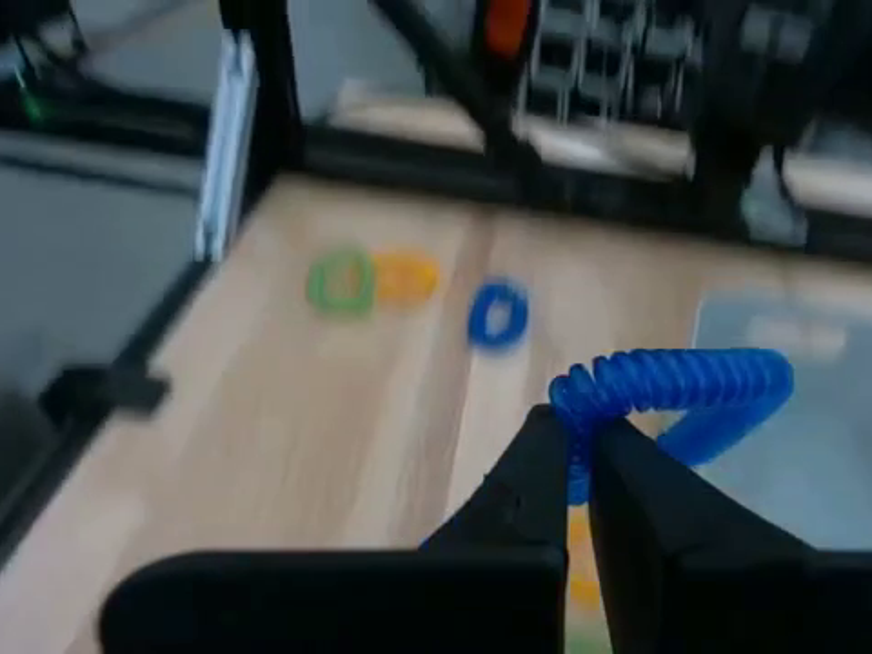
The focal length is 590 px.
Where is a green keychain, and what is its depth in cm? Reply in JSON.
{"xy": [344, 264], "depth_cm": 41.5}
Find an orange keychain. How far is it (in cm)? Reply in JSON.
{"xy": [406, 269], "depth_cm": 42.0}
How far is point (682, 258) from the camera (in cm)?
48.0
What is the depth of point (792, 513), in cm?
32.0
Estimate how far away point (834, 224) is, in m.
0.513
